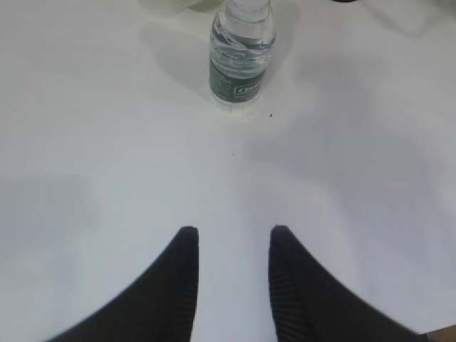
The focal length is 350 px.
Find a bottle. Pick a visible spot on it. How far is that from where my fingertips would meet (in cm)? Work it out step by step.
Where the fingertips would meet: pixel (234, 251), depth ≈ 12.0 cm
Bottle: pixel (241, 58), depth ≈ 31.2 cm
Ahead = object depth - fingertip depth = 31.2 - 12.0 = 19.2 cm
Right of the fingertips ≈ 1.0 cm
Down from the fingertips ≈ -12.2 cm
Straight-line distance = √(ahead² + right² + down²) = √(19.2² + 1.0² + (-12.2)²) = 22.8 cm
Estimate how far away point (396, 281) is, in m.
0.371
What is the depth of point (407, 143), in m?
0.415
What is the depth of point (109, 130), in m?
0.399
